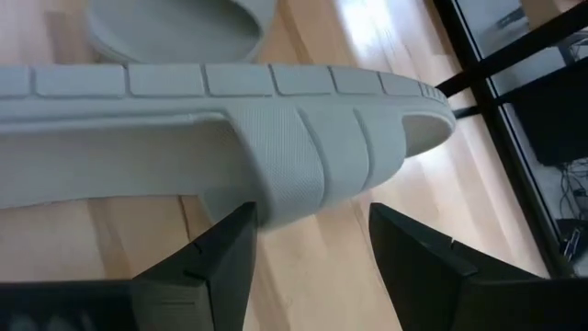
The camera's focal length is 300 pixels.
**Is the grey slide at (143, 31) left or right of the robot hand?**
left

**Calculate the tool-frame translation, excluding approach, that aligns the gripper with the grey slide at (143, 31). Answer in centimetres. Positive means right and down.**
-10.2, -6.7

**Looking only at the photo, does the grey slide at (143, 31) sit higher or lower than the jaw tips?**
higher

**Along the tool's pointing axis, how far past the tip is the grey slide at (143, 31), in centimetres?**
10.4

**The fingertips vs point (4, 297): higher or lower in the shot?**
higher

